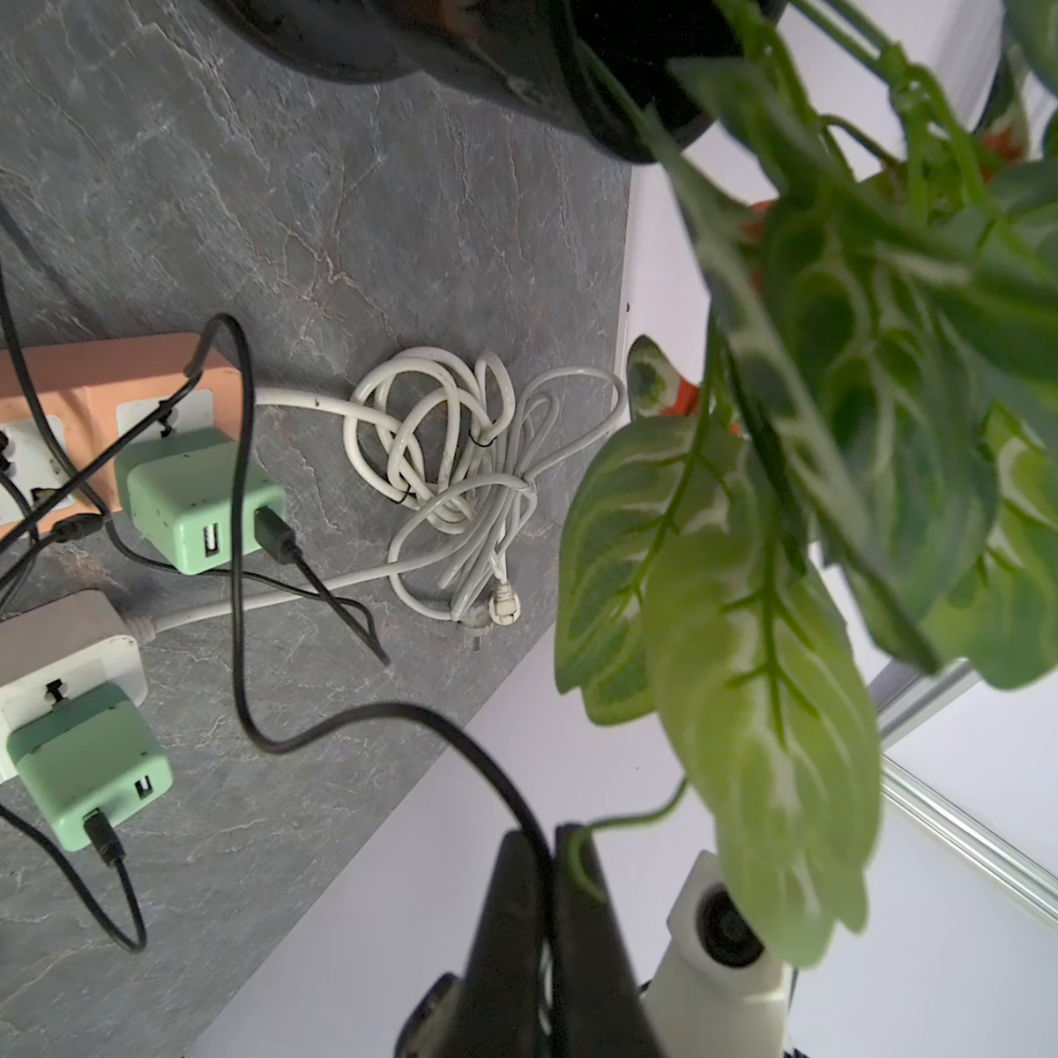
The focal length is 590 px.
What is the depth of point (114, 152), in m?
0.194
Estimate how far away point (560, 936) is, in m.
0.070
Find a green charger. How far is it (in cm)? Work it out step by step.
Position in the image: (89, 755)
Edges: (56, 706), (126, 819)
Size in the image = √((126 - 56)² + (819 - 706)²) = 133 px
True size ≈ 5.1 cm
Distance from the camera = focal length × true size / size in the image = 590 × 5.1 / 133 = 22.6 cm
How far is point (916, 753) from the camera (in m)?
0.696
